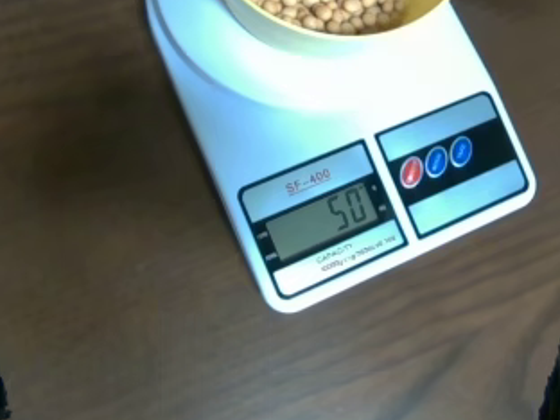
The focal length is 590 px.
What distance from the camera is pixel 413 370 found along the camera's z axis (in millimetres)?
283

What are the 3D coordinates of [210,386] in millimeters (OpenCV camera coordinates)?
(-32, 80, 269)

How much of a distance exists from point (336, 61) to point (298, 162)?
0.162ft

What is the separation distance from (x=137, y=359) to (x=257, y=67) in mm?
144

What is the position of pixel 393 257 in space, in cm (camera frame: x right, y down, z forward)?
(5.4, 2.2, 27.8)

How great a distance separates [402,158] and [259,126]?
72 mm

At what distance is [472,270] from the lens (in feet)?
0.975

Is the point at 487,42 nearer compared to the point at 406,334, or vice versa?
the point at 406,334

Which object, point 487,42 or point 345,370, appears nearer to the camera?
point 345,370

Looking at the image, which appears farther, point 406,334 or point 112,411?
point 406,334

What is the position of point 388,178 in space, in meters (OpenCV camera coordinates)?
(0.052, -0.015, 0.281)

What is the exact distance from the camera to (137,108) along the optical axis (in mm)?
291

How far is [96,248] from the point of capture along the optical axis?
27.5cm

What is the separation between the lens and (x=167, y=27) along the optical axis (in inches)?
10.43

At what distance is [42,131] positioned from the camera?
283 mm

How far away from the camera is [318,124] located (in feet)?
0.910

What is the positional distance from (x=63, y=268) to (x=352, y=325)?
139 mm

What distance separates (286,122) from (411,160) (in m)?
0.064

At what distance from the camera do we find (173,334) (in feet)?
0.891

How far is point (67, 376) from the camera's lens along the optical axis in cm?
26.2

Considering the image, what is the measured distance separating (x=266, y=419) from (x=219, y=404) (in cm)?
2.2

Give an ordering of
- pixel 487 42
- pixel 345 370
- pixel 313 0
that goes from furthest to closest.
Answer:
pixel 487 42, pixel 345 370, pixel 313 0

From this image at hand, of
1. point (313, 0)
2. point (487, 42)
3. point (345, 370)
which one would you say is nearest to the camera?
point (313, 0)
